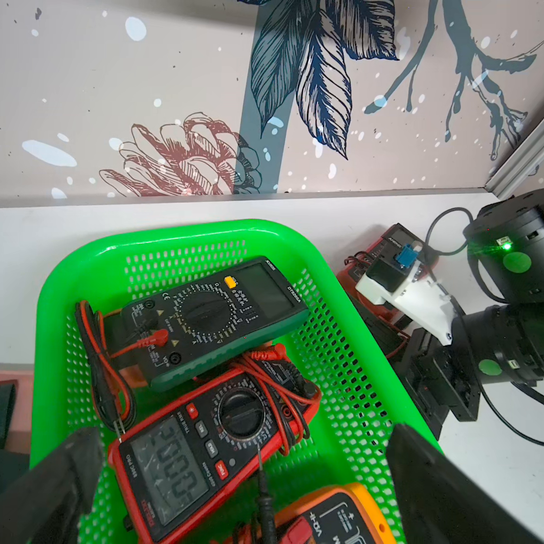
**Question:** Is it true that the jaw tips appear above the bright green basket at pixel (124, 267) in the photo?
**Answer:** No.

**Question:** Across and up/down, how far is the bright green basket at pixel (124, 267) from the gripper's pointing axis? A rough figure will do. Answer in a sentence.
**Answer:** The sideways and vertical offset from the gripper's axis to the bright green basket at pixel (124, 267) is 0.12 metres to the left and 0.05 metres down.

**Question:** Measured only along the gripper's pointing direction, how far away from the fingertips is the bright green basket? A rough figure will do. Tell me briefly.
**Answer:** Something like 0.21 metres.

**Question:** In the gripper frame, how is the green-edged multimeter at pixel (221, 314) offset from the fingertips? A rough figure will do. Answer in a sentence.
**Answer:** Move 0.02 metres to the left, 0.08 metres down and 0.17 metres forward.

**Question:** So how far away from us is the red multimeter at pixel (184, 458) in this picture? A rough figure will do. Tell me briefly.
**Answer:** Close to 0.23 metres.

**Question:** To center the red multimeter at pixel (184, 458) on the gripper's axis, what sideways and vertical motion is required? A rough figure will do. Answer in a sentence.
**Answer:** To center the red multimeter at pixel (184, 458) on the tool axis, the gripper moves 0.05 metres to the left and 0.14 metres down.

